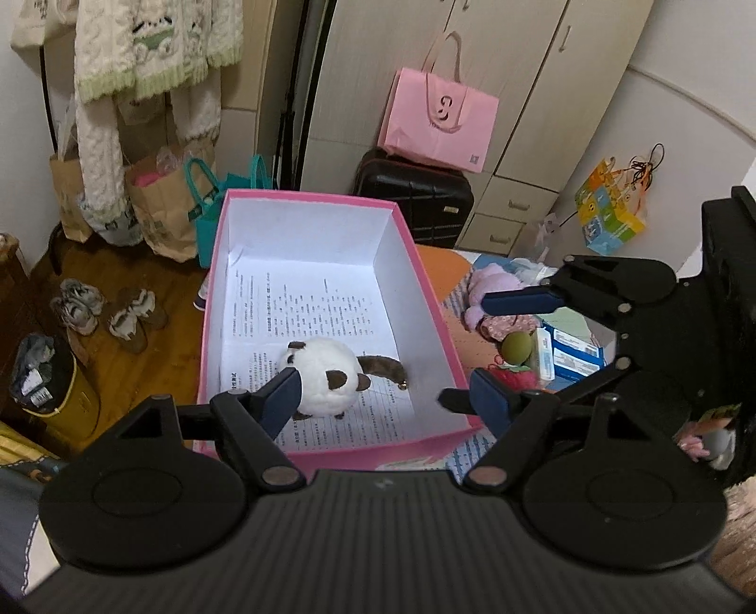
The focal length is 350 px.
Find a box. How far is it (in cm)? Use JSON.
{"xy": [303, 265], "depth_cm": 45.1}
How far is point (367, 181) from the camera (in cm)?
96.4
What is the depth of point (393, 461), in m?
0.26
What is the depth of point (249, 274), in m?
0.42
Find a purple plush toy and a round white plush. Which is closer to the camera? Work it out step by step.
Purple plush toy: pixel (486, 280), depth ≈ 46.3 cm
Round white plush: pixel (321, 354), depth ≈ 29.3 cm
Compare the depths: 29.3 < 46.3
Closer: round white plush
